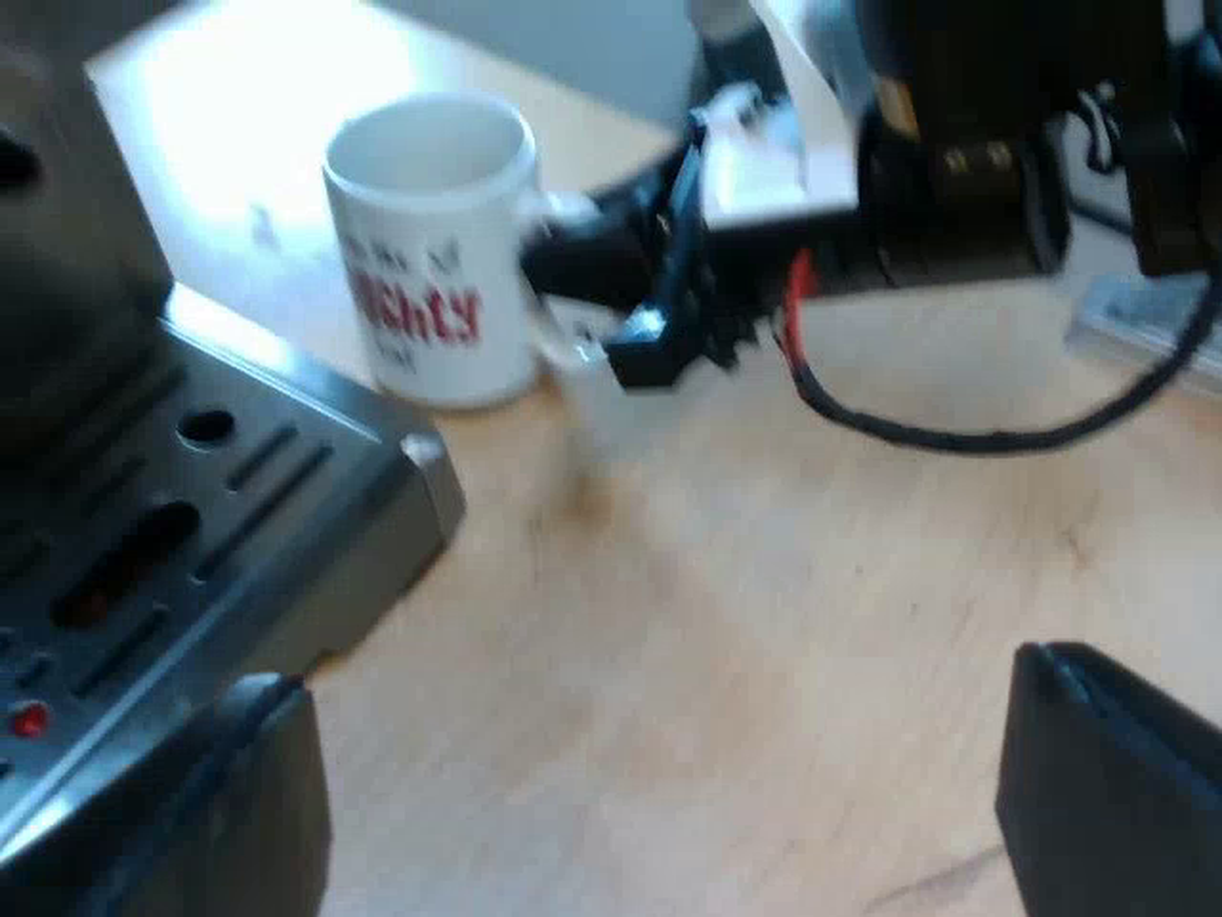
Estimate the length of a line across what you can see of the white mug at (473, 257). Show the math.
Actual size ≈ 12.5 cm
Endpoints: (433, 94), (509, 398)
Size in the image = √((509 − 433)² + (398 − 94)²) = 313 px
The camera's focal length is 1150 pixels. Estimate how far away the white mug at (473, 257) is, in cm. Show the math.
Depth = focal length × actual size / size in the image = 1150 × 12.5 / 313 = 45.9 cm
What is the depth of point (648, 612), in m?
0.439
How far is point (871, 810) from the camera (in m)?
0.398
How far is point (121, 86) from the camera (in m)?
0.608
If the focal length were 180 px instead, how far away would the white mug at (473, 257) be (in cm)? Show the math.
Depth = focal length × actual size / size in the image = 180 × 12.5 / 313 = 7.2 cm
